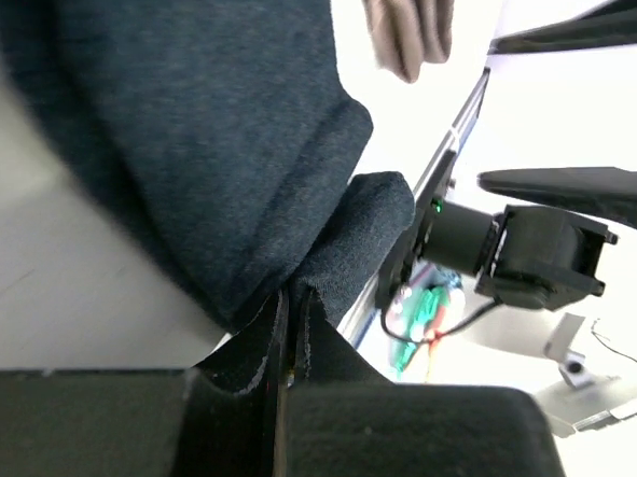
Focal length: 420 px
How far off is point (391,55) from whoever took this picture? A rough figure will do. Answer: 0.18 m
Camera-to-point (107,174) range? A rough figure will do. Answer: 0.08 m
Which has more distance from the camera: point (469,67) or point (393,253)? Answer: Point (469,67)
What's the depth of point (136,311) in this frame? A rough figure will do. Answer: 0.10 m
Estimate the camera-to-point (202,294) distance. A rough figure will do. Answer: 0.12 m
